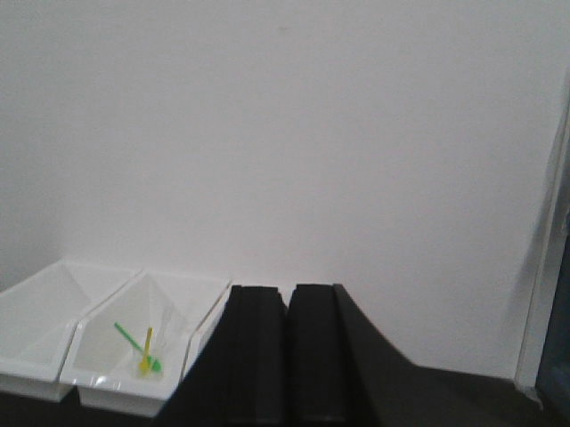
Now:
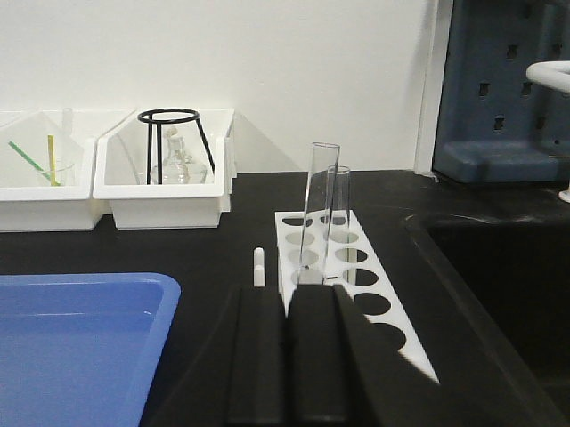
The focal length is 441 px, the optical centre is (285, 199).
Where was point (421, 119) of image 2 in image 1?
[527, 331]
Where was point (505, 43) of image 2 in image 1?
out of view
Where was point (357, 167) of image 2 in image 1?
[449, 367]
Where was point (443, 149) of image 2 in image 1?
[550, 371]
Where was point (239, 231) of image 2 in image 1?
out of view
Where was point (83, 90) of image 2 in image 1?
[187, 256]
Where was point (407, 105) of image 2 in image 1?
[511, 313]
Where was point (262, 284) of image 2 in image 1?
out of view
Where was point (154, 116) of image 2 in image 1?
hidden
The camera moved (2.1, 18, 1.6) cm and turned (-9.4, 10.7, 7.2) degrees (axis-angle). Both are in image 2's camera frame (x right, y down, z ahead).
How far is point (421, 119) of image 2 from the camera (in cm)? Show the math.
Same point in image 1: (527, 331)
Lens distortion: small
Corrected for the turn = (527, 331) rotated by (9.4, -10.7, -7.2) degrees = (432, 225)
Shift in y = 225 - 119 = 106 px
Pixels from centre = 225 - 199 = 26 px
Depth = (focal length * move down - pixels from centre * move ahead) / shift = (441 * 18 - 26 * 1.6) / 106 = (7938 - 41.6) / 106 = 7896.4 / 106 = 74.5 cm
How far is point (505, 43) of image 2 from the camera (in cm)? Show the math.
Same point in image 1: out of view, so can't triangulate
Estimated depth: about 68.9 cm
